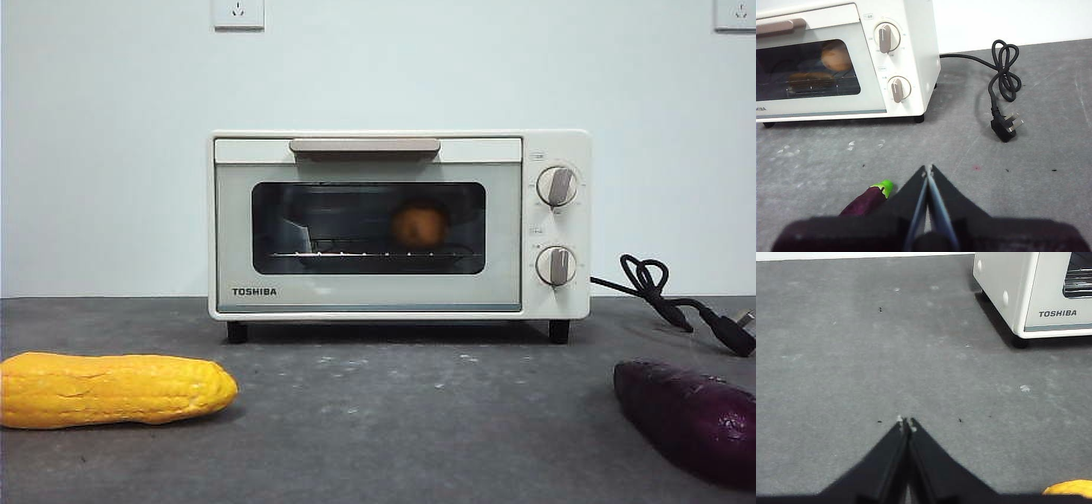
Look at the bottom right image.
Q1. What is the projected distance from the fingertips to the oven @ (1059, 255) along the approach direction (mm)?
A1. 237 mm

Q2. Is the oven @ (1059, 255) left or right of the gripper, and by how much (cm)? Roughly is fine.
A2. Right: 15 cm

